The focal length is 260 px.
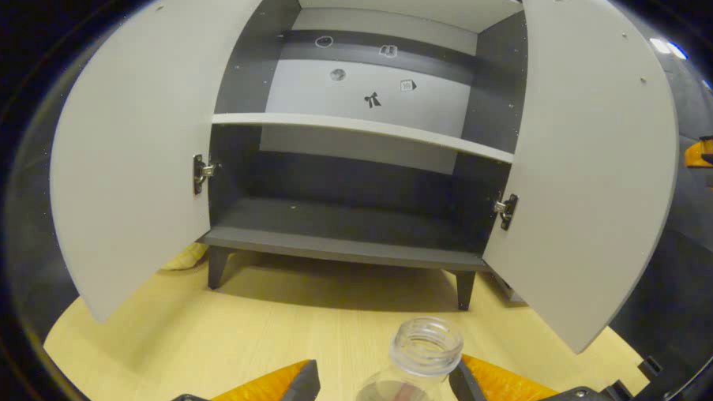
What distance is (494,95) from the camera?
16.43 inches

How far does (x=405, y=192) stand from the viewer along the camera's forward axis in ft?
1.95

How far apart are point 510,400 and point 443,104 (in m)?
0.62

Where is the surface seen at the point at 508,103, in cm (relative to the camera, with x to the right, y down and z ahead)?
(26.5, -21.4, 36.9)

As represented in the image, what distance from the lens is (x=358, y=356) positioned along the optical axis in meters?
0.28

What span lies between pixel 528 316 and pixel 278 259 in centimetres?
55.4

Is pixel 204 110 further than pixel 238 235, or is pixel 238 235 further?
pixel 238 235

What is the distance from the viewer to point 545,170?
0.26m

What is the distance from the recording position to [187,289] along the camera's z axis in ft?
1.19

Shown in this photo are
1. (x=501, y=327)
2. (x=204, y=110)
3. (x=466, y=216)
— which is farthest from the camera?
(x=466, y=216)

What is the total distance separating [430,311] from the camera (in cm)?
39.5

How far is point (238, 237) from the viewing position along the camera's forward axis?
1.131ft

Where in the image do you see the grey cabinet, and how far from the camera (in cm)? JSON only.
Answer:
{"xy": [359, 185], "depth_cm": 58.8}

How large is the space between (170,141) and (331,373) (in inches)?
14.93

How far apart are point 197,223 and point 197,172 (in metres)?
0.08

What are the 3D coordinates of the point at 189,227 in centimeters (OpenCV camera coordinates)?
(-23.3, 3.3, 29.4)

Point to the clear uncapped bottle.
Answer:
(407,390)

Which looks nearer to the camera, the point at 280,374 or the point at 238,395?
the point at 238,395

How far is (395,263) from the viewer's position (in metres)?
0.34
